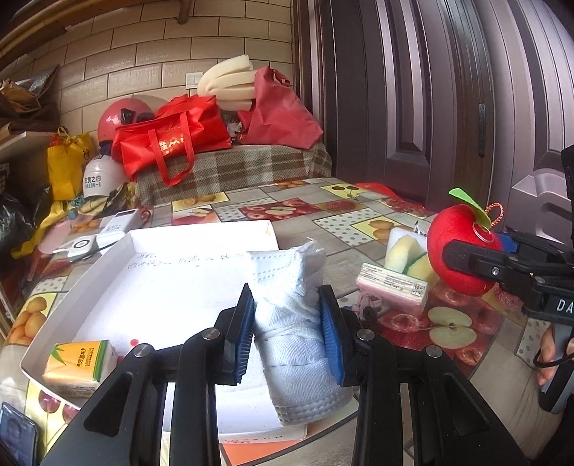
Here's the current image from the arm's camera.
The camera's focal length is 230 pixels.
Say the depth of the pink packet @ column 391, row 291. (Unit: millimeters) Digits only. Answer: 195
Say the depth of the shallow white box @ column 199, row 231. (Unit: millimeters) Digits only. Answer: 341
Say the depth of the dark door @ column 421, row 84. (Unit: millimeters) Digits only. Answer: 616
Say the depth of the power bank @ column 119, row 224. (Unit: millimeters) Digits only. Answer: 373
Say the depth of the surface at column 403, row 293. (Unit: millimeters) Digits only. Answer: 187
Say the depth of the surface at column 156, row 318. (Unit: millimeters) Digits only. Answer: 208
